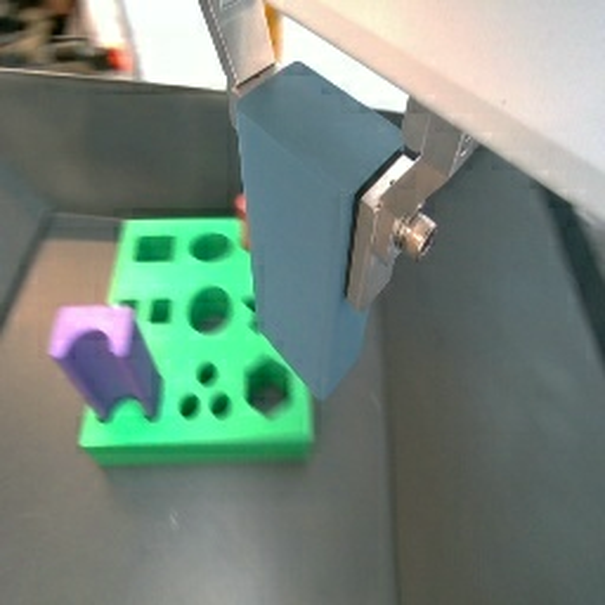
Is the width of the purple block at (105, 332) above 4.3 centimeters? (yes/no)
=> Yes.
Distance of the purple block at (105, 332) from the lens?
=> The purple block at (105, 332) sits about 30.1 centimeters away.
